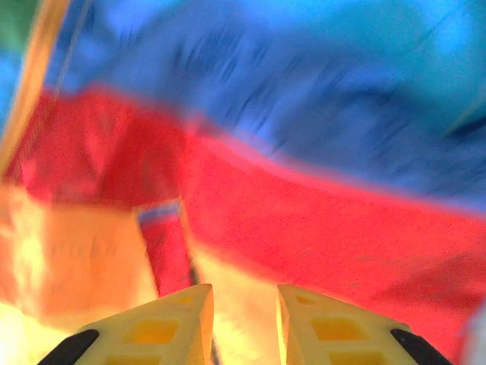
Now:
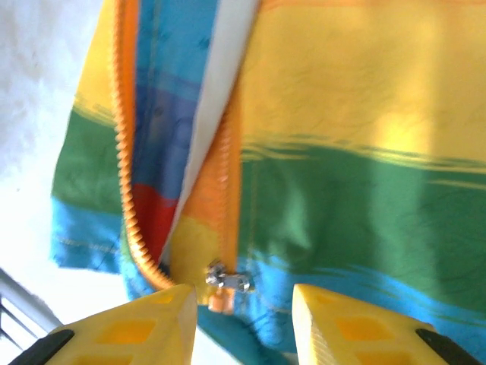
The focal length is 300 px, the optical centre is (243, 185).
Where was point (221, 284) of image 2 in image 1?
out of view
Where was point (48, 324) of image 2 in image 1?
out of view
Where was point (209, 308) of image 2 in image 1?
out of view
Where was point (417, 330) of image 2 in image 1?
on the gripper
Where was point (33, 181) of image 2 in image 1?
out of view
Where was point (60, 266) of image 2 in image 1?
out of view
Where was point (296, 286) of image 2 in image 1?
on the gripper
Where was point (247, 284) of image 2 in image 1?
out of view
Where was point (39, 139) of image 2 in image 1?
out of view
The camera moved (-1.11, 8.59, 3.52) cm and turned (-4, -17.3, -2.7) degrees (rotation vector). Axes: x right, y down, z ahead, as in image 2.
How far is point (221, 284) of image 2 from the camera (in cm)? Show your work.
In image 1: out of view, so can't triangulate
Depth by eye: about 15.3 cm
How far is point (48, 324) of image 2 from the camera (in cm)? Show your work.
In image 1: out of view, so can't triangulate
Depth by eye: about 25.9 cm
